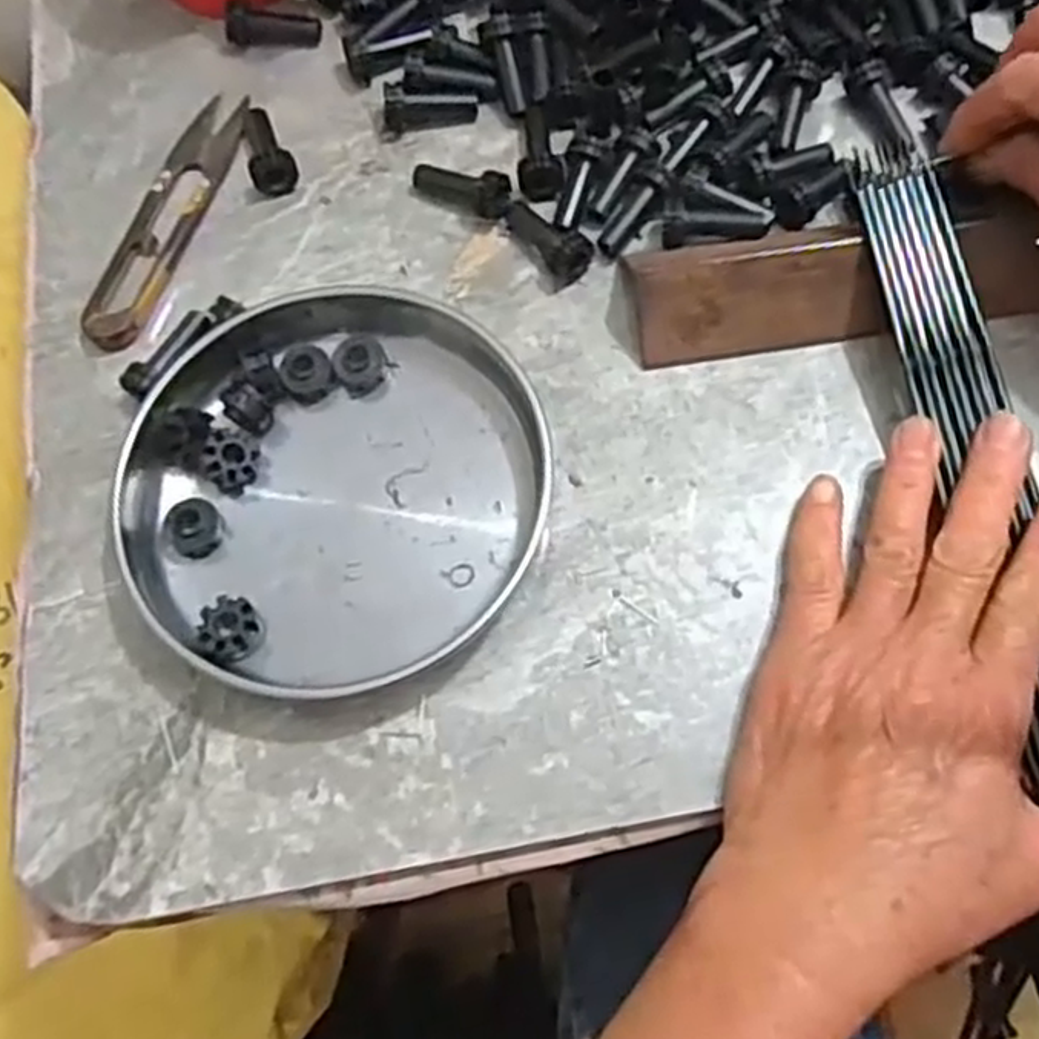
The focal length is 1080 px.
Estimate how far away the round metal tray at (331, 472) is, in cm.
37.3
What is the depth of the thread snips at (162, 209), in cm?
41.6
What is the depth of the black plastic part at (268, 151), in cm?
42.7
